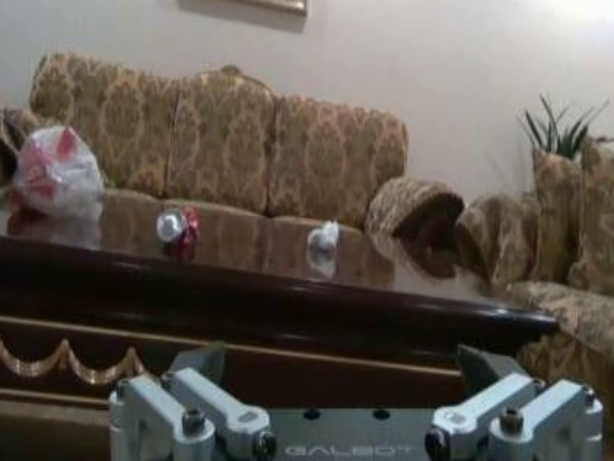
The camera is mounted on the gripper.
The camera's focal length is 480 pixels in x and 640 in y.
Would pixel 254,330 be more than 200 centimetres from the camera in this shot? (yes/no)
no
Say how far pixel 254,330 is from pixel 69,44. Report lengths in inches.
About 99.8 inches.
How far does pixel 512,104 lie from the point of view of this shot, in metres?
3.036 metres or so.
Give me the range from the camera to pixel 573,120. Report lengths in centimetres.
Estimated at 308.0 centimetres.
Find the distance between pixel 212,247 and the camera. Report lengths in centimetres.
The depth is 93.1 centimetres.
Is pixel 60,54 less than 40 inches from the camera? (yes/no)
no
